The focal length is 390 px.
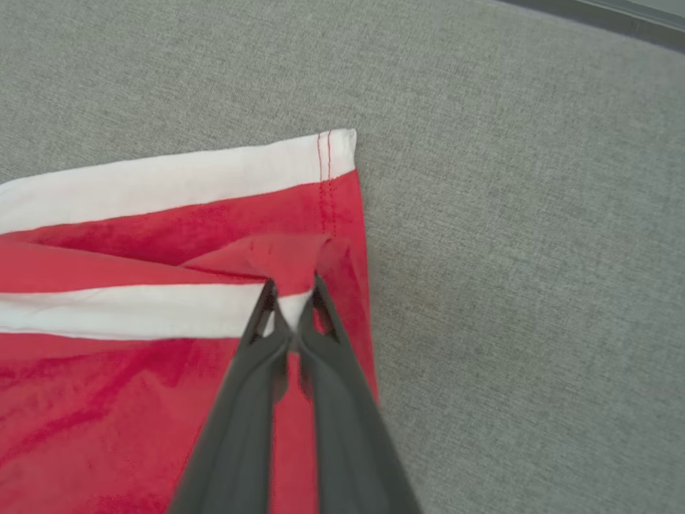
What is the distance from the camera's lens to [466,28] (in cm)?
19.6

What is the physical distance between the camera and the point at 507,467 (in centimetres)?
17.6

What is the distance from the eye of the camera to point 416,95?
7.49 inches

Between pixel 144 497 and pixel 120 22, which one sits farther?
pixel 120 22

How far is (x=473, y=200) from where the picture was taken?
0.18m

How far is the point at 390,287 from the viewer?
0.588 ft

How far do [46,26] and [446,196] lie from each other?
0.23m

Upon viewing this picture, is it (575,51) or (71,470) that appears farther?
(575,51)

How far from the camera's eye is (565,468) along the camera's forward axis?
17.7 cm

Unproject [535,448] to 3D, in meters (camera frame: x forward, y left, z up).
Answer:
(0.177, -0.080, -0.080)

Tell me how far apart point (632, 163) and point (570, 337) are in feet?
0.27

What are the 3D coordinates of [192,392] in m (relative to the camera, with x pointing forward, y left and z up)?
(0.161, 0.064, -0.059)

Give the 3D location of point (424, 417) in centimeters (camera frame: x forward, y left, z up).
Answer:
(17.6, -3.5, -6.9)

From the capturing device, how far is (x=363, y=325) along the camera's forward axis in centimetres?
17.2

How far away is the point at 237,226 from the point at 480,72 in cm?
13.5

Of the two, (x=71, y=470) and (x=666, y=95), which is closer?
(x=71, y=470)

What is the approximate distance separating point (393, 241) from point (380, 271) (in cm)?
1.4

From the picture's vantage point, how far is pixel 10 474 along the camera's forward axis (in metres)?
0.15

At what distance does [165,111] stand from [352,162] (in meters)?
0.10

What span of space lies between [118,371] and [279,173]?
4.58 inches

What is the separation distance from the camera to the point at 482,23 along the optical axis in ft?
0.64
